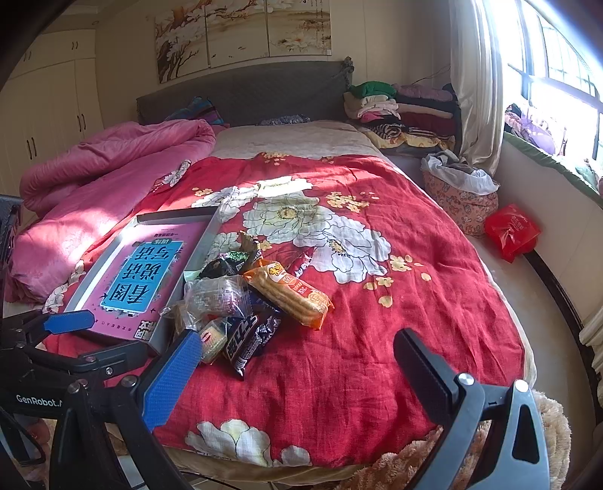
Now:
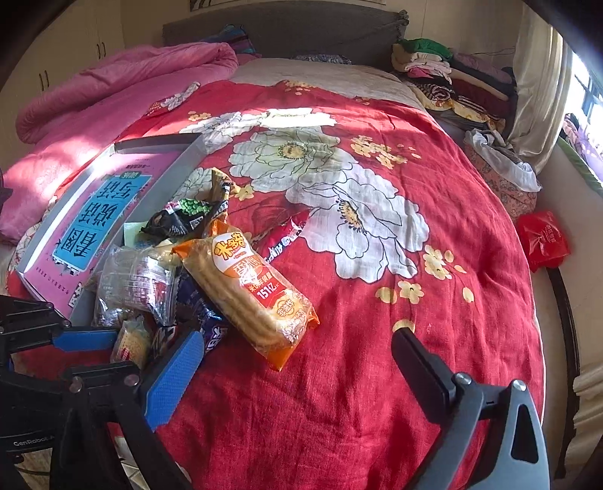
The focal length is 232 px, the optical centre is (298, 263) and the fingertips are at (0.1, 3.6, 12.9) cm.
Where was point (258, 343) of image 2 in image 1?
[303, 319]
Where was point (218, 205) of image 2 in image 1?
[254, 253]
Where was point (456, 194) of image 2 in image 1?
[407, 217]
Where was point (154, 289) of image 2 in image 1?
[235, 298]
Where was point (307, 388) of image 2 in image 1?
[338, 340]
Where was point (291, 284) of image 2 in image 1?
[313, 287]
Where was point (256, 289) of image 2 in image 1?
[296, 289]
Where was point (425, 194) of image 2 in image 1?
[384, 223]
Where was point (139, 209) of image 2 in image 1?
[191, 263]
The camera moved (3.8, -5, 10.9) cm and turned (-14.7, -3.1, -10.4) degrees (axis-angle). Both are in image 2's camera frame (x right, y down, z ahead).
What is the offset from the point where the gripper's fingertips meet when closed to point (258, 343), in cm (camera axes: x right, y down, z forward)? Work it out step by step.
In image 1: (303, 319)
Lens distortion: small
Corrected for the turn = (303, 319) rotated by (14.7, 3.1, 10.4) degrees = (311, 260)
Disparity in y = 260 − 343 = -83 px
Pixels from centre = 260 − 263 = -3 px
Depth = (focal length × move down − pixels from centre × move ahead) ÷ disparity = (232 × (-5) − (-3) × 10.9) ÷ (-83) = (-1160 − (-32.7)) ÷ (-83) = -1127.3 ÷ (-83) = 13.6 cm
Right of the camera ≈ -2.5 cm
Down from the camera ≈ 4.9 cm
Offset = (right, down, depth) − fingertips = (-2.5, 4.9, 13.6) − (0.1, 3.6, 12.9) = (-2.6, 1.3, 0.7) cm
Would closing now pinch that exact spot? maybe
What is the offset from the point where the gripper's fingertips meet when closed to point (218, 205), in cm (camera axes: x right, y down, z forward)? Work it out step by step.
In image 1: (254, 253)
Lens distortion: too large to triangulate
Depth ≈ 18.9 cm
Right of the camera ≈ -7.0 cm
Down from the camera ≈ -5.1 cm
Offset = (right, down, depth) − fingertips = (-7.0, -5.1, 18.9) − (0.1, 3.6, 12.9) = (-7.1, -8.7, 6.0) cm
Would closing now pinch that exact spot? no
